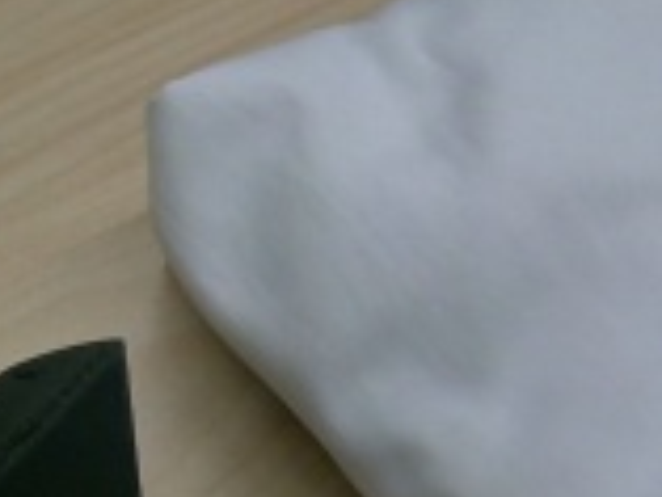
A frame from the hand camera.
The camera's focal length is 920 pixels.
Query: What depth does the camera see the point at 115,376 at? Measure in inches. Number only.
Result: 3.5
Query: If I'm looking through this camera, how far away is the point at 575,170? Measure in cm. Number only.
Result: 14.5
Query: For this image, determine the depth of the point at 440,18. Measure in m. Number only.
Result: 0.163
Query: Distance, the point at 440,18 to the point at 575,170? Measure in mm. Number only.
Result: 38
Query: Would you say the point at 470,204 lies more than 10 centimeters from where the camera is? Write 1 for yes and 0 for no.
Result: 1
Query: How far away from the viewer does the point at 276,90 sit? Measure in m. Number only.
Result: 0.147
